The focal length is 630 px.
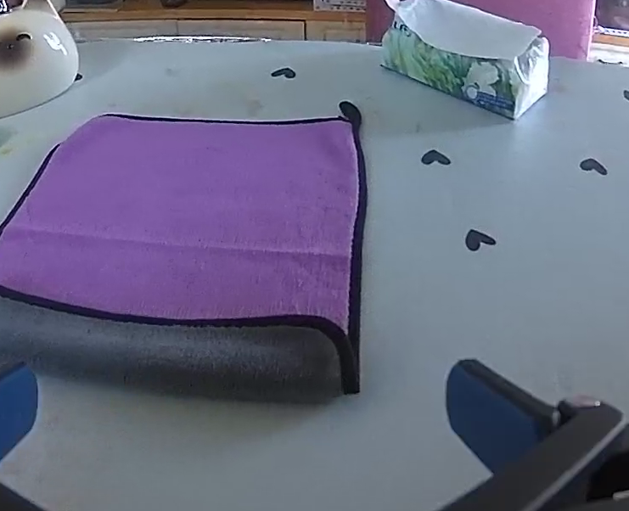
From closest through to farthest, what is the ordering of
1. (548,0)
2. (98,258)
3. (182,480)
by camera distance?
(182,480)
(98,258)
(548,0)

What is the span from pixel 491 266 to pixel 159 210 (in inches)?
10.32

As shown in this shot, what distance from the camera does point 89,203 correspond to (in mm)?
498

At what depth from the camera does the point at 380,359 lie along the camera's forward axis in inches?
15.54

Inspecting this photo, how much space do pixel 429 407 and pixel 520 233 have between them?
18.7 cm

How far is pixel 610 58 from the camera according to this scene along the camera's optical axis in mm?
2173

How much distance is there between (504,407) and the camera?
10.5 centimetres

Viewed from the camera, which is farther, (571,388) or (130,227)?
(130,227)

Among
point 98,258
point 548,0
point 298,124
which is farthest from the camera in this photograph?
point 548,0

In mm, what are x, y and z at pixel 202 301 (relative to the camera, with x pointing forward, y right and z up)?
(421, -75, -32)

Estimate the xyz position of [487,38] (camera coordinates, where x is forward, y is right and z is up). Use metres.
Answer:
(0.597, 0.179, 0.215)

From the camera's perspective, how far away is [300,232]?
0.478 m

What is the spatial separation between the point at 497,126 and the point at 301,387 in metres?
0.373

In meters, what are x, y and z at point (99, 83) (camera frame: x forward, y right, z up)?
(0.675, -0.244, 0.196)

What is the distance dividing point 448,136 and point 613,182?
16.6 centimetres

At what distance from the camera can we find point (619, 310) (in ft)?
1.387

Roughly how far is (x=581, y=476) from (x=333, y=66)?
674 millimetres

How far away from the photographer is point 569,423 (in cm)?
8.5

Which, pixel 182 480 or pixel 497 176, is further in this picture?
pixel 497 176

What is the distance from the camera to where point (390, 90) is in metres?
0.659

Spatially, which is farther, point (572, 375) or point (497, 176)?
point (497, 176)

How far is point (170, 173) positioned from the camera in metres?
0.532

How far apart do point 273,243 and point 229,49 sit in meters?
0.368
